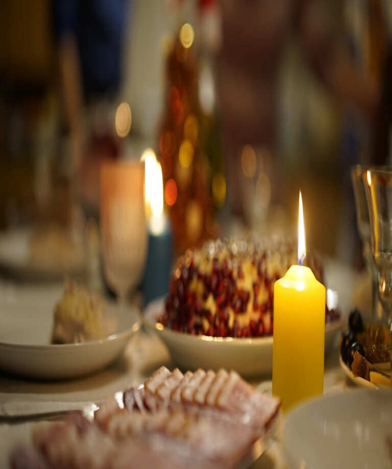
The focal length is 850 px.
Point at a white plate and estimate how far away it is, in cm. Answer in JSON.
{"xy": [220, 347], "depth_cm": 78.4}
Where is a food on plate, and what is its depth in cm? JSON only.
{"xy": [231, 287], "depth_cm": 80.7}
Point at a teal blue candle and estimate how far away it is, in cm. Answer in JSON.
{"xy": [157, 263], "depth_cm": 107.6}
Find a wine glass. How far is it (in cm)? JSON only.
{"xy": [365, 230], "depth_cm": 82.4}
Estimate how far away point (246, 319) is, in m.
0.81
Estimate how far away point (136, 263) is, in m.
1.00
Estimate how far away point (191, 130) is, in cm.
134.0
